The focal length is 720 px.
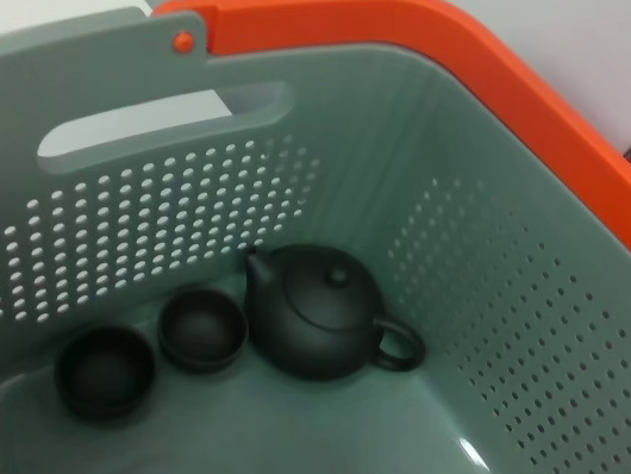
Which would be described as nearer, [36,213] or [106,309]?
[36,213]

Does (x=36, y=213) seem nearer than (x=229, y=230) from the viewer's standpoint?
Yes

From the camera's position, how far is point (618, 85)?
305 millimetres

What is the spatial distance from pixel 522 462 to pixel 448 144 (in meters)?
0.175

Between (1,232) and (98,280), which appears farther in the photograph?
(98,280)

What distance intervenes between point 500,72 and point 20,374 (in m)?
0.274

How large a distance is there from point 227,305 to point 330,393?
0.252ft

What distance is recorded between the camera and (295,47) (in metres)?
0.313

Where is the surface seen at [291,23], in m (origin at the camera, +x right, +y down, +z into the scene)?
(-0.010, -0.089, 0.302)

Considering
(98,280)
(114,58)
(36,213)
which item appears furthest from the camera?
(98,280)

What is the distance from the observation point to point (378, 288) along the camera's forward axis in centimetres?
41.7

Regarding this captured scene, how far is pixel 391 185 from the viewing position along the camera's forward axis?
388 millimetres

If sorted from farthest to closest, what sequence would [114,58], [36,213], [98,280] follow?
[98,280] → [36,213] → [114,58]

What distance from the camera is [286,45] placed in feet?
1.016

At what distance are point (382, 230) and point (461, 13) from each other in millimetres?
133

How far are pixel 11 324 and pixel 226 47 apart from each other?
167 millimetres

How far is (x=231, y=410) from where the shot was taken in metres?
0.388

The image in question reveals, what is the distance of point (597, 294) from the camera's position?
12.29 inches

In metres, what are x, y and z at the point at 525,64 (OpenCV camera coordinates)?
(0.091, -0.075, 0.314)

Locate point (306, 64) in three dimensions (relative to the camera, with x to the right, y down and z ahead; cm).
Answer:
(-0.4, -7.6, 32.1)

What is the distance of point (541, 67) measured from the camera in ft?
1.100

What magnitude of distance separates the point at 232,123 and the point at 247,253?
0.095m

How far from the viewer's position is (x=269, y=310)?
0.390 metres
